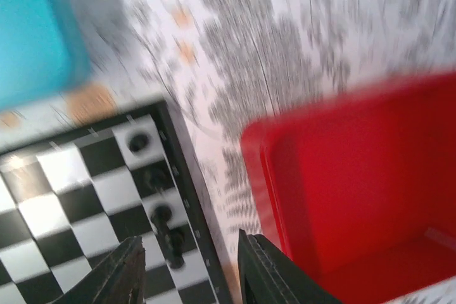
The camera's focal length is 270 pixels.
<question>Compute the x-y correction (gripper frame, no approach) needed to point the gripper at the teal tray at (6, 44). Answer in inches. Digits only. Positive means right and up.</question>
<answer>(-5.8, 2.3)</answer>
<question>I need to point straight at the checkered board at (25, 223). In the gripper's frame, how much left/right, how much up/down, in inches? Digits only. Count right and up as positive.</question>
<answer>(-5.6, -3.0)</answer>
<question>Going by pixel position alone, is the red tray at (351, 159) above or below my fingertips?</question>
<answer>above</answer>
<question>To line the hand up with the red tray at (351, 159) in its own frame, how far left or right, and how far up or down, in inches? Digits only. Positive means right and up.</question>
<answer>(5.9, -1.9)</answer>
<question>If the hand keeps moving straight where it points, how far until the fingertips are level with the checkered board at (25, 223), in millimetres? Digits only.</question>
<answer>103</answer>
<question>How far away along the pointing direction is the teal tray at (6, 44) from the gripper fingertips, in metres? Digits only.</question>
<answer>0.148</answer>
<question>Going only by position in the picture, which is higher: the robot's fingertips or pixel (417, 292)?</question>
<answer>the robot's fingertips</answer>
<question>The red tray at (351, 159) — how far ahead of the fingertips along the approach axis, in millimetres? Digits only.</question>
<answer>170</answer>
